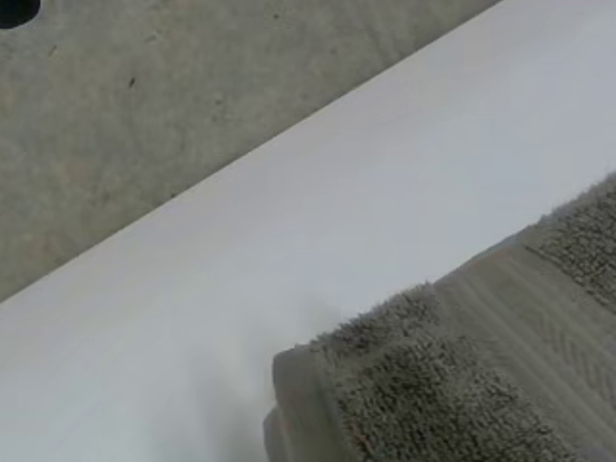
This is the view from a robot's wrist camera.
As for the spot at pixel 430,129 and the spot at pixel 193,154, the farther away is the spot at pixel 193,154.
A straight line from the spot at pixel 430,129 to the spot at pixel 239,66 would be 21cm long.
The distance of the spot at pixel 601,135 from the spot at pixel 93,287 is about 34cm.
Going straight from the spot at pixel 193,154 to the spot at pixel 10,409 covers 28cm.
